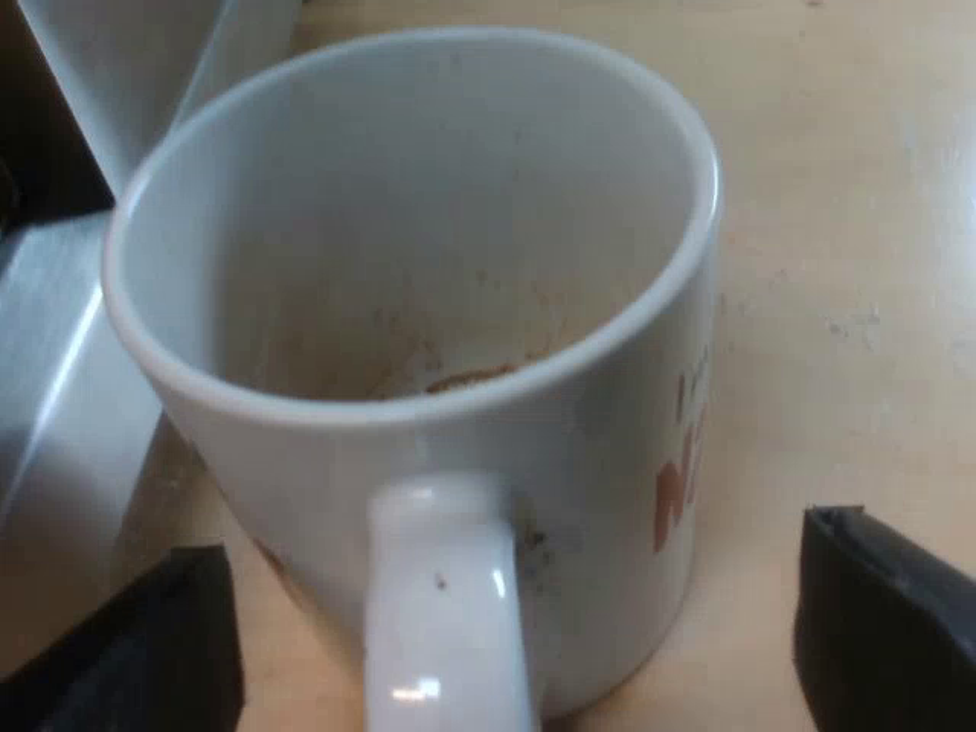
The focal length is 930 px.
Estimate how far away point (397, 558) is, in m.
0.10
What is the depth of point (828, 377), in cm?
21.7
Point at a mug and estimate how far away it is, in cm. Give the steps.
Pixel: (407, 278)
Opposite edges: (300, 58), (667, 627)
Apparent size = √((667 − 300)² + (627 − 58)²) = 677 px
Actual size ≈ 11.9 cm
Depth = focal length × actual size / apparent size = 930 × 11.9 / 677 = 16.3 cm
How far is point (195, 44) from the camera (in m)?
0.24
